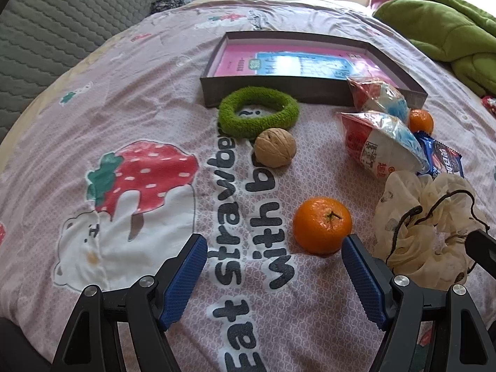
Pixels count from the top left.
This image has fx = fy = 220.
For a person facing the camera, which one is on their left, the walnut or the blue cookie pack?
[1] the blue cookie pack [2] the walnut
[1] the blue cookie pack
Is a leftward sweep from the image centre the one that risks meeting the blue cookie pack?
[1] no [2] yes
[1] no
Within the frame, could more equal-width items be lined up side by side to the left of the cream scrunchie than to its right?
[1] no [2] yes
[2] yes
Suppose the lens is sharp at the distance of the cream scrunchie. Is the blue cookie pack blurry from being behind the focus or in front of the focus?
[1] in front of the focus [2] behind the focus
[2] behind the focus
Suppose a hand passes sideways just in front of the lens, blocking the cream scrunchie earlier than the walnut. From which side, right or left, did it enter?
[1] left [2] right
[2] right
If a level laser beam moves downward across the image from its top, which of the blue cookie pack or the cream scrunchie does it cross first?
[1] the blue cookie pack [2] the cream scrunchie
[1] the blue cookie pack
